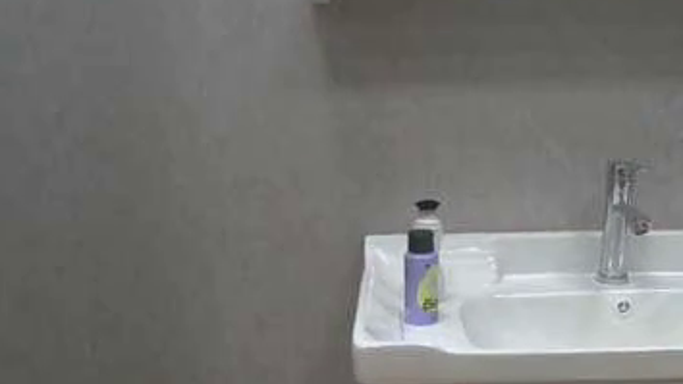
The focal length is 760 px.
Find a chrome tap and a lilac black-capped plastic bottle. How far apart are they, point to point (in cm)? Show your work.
Chrome tap: pixel (626, 220), depth ≈ 107.8 cm
Lilac black-capped plastic bottle: pixel (419, 255), depth ≈ 89.3 cm
Offset across the image ≈ 29.5 cm
Depth offset = 107.8 − 89.3 = 18.5 cm
Total distance = √(offset across the image² + depth offset²) = √(29.5² + 18.5²) = 34.8 cm
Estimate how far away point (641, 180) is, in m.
1.125
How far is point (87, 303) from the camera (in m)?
1.117
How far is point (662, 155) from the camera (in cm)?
111.9
